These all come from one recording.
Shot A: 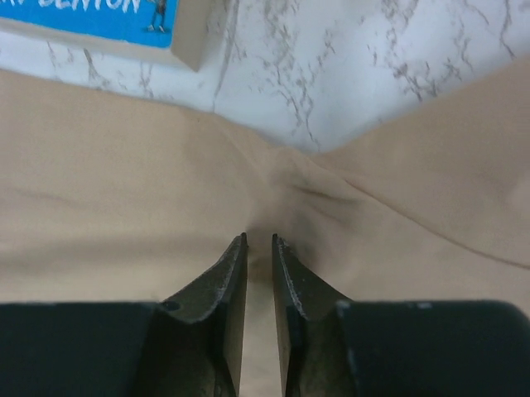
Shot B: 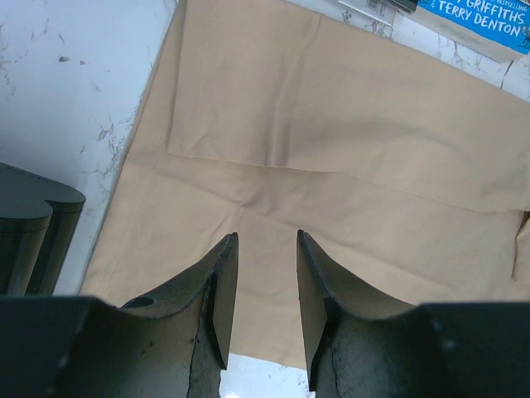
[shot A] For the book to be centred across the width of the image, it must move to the right.
